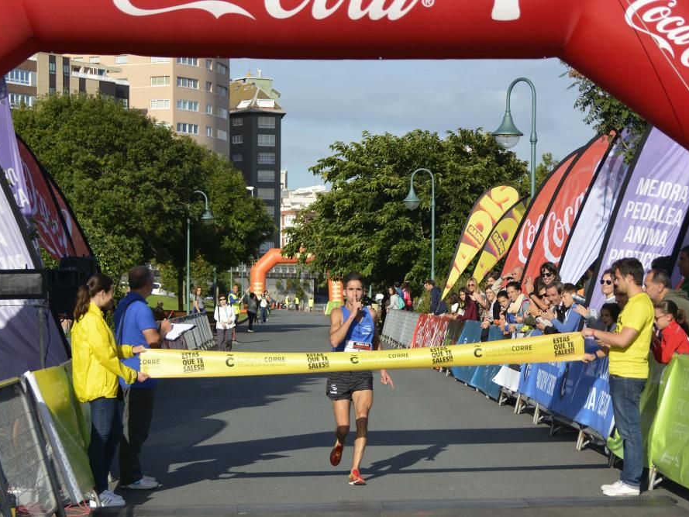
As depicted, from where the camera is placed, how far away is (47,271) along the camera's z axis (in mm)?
10747

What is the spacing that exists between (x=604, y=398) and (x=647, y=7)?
3626mm

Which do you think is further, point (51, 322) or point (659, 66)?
point (51, 322)

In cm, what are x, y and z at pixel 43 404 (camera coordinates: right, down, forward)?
(-207, 100, 789)

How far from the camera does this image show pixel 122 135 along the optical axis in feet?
177

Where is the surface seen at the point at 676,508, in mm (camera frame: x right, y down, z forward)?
(2455, 1848, 8412)

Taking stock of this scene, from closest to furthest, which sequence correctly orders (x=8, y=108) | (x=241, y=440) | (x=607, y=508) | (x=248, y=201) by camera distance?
(x=607, y=508), (x=241, y=440), (x=8, y=108), (x=248, y=201)

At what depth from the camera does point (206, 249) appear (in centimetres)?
6437

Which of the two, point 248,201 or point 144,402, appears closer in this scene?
point 144,402

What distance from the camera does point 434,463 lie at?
10549mm

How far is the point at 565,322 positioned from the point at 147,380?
498 cm

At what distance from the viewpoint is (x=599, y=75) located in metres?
9.92

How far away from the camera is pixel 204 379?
21613 mm

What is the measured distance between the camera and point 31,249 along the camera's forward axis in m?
13.5

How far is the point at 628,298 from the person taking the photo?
921cm

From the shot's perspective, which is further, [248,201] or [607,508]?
[248,201]

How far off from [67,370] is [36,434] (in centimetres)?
150

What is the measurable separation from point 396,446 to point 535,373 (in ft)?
9.68

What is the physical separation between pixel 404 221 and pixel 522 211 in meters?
24.1

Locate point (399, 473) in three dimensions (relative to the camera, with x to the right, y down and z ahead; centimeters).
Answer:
(48, 189, 1004)

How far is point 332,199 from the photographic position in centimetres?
5435

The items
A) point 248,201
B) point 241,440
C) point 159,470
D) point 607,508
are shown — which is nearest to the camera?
point 607,508

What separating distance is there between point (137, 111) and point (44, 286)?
151ft
